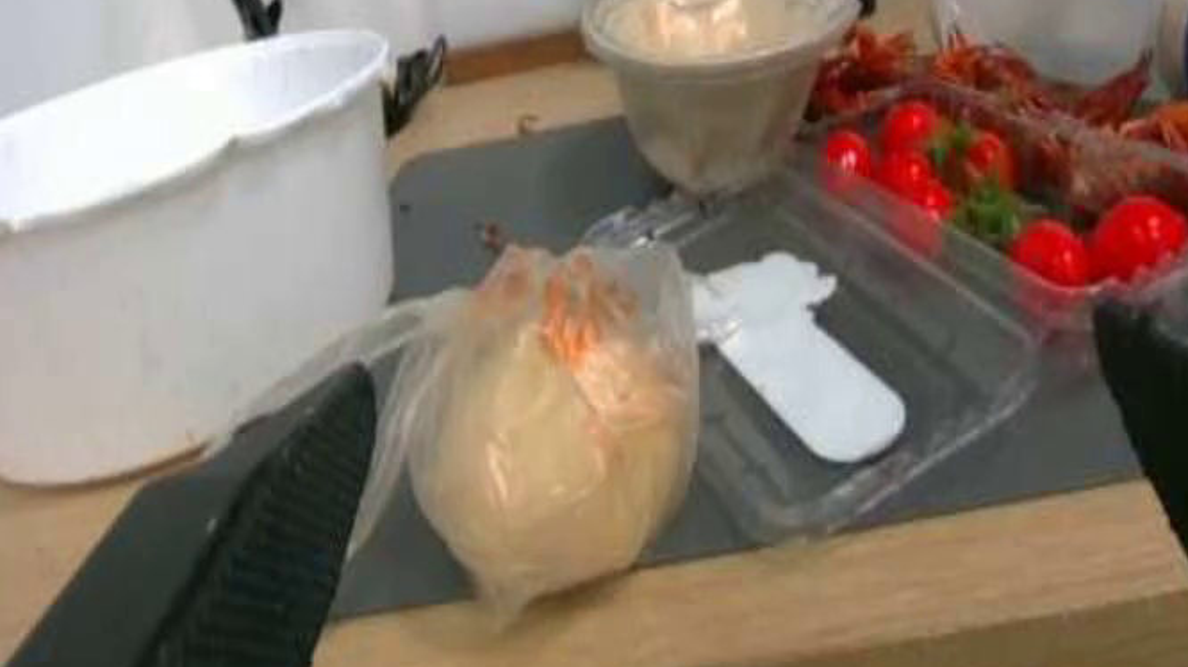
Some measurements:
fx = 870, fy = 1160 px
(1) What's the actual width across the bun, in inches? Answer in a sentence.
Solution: The breadth of the bun is about 3.3 inches.
